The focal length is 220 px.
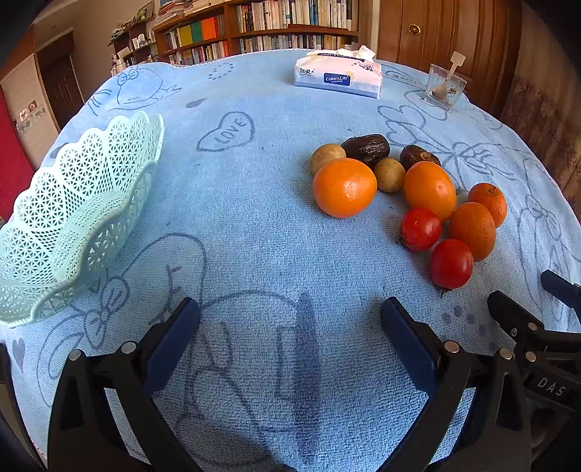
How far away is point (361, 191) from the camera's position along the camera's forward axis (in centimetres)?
12.2

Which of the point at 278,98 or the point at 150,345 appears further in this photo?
the point at 278,98

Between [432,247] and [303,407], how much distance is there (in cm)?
12.2

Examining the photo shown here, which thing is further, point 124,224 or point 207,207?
point 207,207

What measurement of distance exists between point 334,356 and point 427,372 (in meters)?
0.04

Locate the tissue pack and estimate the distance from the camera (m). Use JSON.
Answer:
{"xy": [338, 78], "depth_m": 0.250}

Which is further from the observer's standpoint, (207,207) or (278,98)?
(278,98)

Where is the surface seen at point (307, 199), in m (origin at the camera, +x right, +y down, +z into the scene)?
(0.013, -0.026, 0.151)

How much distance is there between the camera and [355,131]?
203mm

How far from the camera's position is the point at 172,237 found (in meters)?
0.13

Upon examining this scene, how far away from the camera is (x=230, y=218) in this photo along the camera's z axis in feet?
0.47

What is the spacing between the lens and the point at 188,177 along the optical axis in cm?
16.7

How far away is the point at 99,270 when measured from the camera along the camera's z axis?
0.288ft

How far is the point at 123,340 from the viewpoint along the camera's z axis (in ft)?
0.30

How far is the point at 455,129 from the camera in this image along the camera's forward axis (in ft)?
0.74

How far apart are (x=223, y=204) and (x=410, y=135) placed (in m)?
0.21

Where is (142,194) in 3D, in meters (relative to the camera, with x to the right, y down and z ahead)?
(-0.082, -0.024, 0.105)

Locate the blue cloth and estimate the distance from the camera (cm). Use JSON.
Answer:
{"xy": [225, 133], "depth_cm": 20.4}

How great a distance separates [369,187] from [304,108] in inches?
6.50
